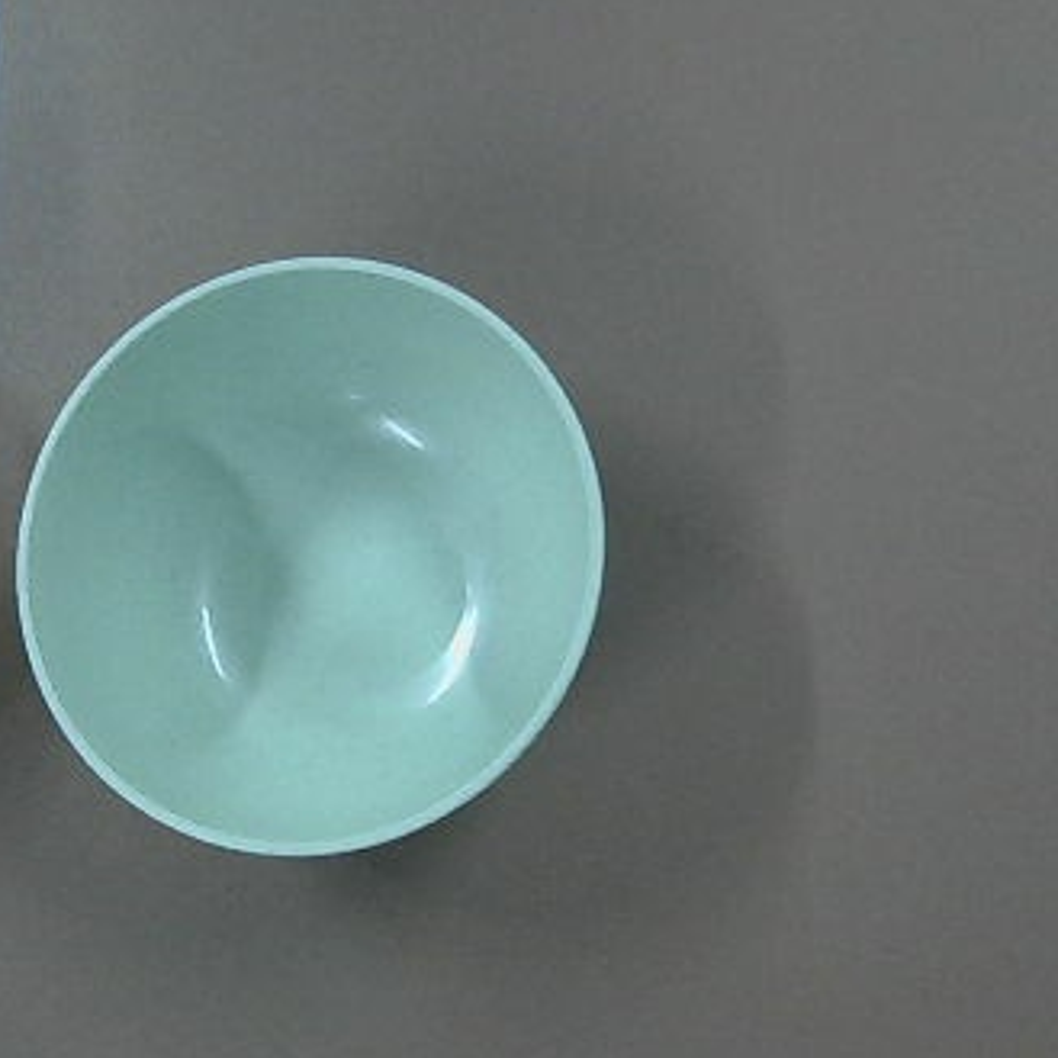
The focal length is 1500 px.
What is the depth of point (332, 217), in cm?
40.3
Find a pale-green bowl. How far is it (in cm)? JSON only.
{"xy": [316, 516], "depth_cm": 38.3}
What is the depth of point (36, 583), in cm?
34.2
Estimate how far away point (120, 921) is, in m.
0.384
